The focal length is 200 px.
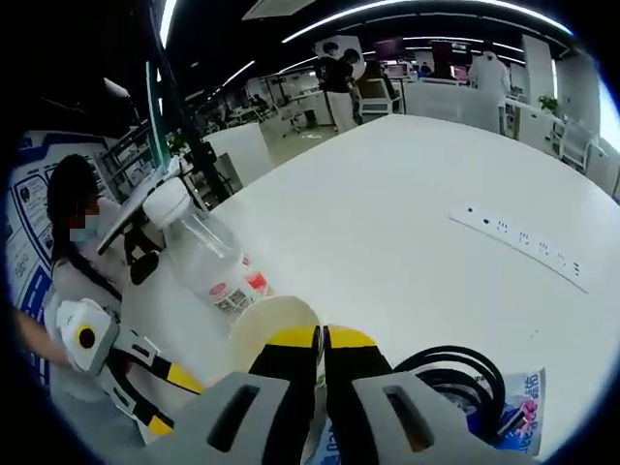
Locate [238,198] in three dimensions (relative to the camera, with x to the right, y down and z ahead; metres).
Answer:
(-0.197, -0.092, 0.465)

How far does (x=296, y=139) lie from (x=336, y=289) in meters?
3.68

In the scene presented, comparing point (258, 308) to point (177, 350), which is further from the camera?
point (177, 350)

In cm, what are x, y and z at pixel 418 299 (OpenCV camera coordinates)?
(10.2, 6.7, 18.8)

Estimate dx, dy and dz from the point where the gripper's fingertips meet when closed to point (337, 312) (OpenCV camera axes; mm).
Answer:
(7, 25, 76)

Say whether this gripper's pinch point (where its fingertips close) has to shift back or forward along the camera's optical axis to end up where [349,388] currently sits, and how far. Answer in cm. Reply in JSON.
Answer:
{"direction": "back", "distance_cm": 7.0}

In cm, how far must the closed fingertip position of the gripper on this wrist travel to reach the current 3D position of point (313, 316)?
1.7

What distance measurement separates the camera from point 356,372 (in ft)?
0.22

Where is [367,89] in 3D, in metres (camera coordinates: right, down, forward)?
(0.615, -1.885, 2.091)

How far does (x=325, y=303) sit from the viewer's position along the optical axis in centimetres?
21.4

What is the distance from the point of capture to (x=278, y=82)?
3838 mm

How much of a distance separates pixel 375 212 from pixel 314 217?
0.10 metres

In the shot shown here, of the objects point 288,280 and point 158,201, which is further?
point 288,280

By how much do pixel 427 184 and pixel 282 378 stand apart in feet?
1.20

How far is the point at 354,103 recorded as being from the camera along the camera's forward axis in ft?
7.72

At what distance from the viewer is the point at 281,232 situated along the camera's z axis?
12.79 inches

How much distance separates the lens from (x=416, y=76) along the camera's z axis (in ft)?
6.84

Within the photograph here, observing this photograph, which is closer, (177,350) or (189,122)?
(177,350)

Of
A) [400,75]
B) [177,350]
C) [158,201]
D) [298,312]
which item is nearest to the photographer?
[158,201]

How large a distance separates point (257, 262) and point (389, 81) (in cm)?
294.8

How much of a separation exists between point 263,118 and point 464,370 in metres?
4.92

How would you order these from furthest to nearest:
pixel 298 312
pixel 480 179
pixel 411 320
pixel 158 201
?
pixel 480 179 > pixel 411 320 > pixel 298 312 > pixel 158 201

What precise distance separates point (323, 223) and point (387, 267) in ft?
0.42

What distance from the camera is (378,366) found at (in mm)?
69

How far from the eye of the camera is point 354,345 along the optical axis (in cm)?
8.8

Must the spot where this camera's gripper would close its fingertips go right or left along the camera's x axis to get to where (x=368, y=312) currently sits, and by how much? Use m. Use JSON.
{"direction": "right", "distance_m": 0.038}

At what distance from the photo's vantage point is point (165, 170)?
30.2 centimetres
